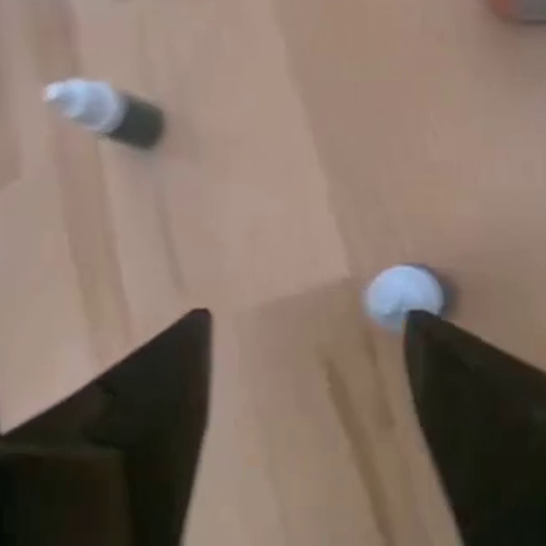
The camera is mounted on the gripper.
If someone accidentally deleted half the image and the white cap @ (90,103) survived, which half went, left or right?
Right

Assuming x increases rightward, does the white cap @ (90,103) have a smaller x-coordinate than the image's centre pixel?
Yes

